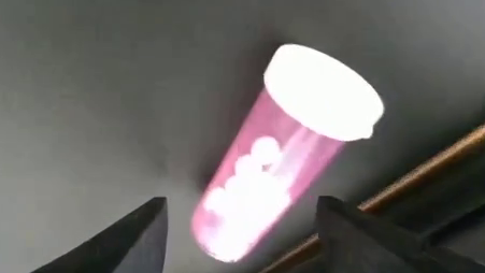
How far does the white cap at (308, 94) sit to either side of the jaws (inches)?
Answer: right 0.6 inches
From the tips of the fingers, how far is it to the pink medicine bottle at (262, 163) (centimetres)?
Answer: 1.8 centimetres
